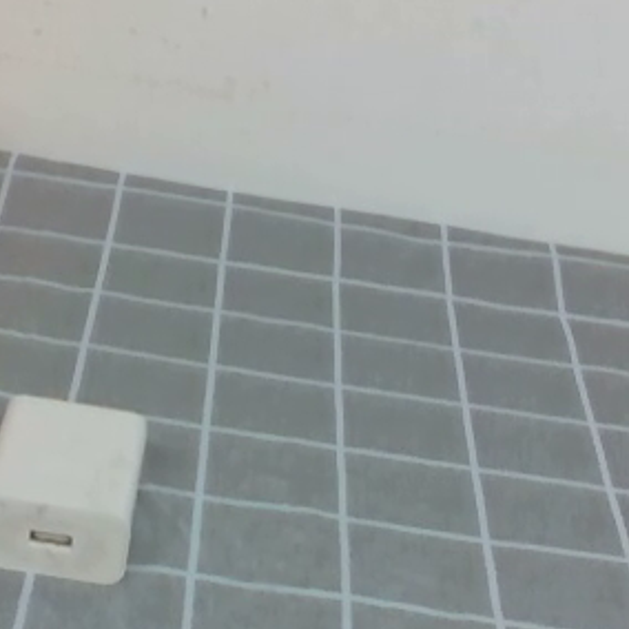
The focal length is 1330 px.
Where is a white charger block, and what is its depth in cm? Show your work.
Pixel: (56, 501)
Endpoints: (44, 573), (71, 404)
Apparent size = √((71 - 44)² + (573 - 404)²) = 171 px
Real size ≈ 5.4 cm
Depth = focal length · real size / apparent size = 1330 · 5.4 / 171 = 42.0 cm
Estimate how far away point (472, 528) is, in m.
0.444
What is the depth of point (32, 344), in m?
0.489
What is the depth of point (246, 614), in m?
0.401
